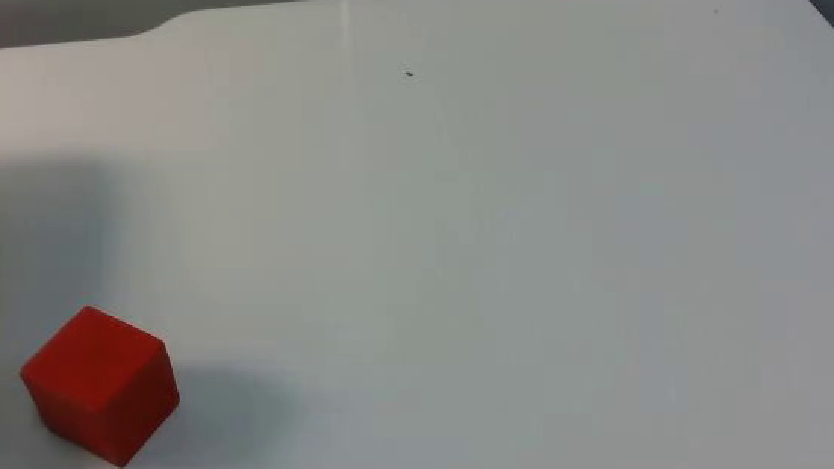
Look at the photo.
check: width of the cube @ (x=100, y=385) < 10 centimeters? yes
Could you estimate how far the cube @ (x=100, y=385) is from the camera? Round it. About 43 centimeters.
